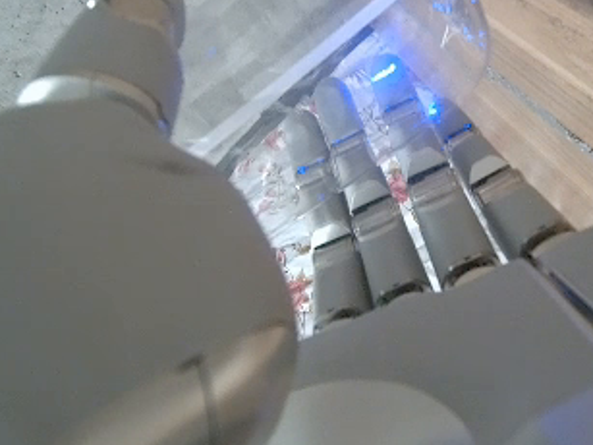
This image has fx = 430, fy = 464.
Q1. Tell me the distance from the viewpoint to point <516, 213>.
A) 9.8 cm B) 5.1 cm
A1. A

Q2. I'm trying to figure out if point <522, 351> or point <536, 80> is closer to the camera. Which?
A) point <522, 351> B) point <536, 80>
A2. A

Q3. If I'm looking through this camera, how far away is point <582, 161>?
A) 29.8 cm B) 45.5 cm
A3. A

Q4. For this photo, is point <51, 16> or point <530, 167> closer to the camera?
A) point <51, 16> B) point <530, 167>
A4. B

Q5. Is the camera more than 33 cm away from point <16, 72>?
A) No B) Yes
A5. B

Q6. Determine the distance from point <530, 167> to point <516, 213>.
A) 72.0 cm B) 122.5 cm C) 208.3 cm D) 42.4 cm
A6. D

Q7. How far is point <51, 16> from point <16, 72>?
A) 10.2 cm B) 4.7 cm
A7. A

